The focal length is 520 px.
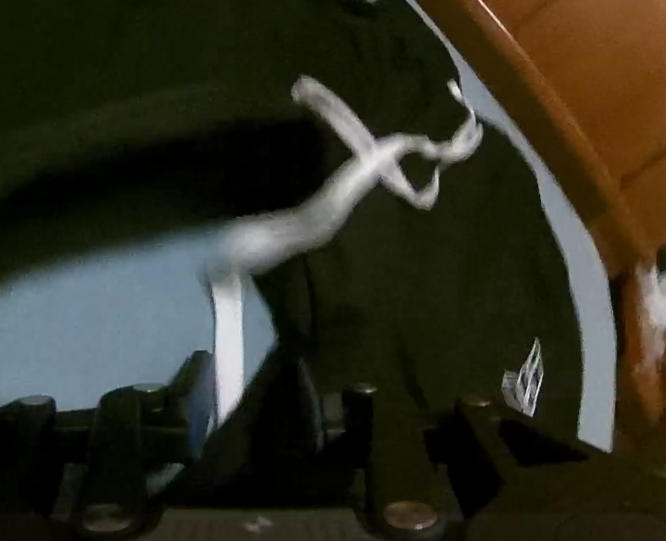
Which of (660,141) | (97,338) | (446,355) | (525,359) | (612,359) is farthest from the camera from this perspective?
(660,141)

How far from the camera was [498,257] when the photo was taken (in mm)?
328

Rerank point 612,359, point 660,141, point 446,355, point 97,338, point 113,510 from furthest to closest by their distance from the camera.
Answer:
1. point 660,141
2. point 612,359
3. point 446,355
4. point 97,338
5. point 113,510

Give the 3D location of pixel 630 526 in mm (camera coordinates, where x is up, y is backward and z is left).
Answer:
(-34, -54, -40)

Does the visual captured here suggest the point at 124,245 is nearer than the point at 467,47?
Yes

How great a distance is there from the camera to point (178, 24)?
20.5 centimetres

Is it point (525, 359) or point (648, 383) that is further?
point (648, 383)

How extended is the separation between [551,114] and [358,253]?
0.547m

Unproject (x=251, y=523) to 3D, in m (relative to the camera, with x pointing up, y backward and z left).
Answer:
(-0.033, -0.061, 0.010)

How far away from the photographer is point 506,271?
12.90 inches

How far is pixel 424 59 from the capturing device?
37.9 cm

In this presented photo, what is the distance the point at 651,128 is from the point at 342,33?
51.4 cm

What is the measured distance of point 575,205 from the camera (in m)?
0.681

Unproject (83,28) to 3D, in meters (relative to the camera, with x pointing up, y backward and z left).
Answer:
(0.091, -0.161, 0.091)

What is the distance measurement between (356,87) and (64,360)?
0.797ft

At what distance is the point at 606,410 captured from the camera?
1.435 feet

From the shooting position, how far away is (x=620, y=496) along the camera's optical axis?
0.198 feet

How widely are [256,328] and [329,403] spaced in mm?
68

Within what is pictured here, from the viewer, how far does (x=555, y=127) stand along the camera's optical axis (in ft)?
2.108

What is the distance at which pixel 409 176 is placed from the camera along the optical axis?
0.916 ft

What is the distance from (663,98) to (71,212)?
2.383ft

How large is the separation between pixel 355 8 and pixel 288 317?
290 mm
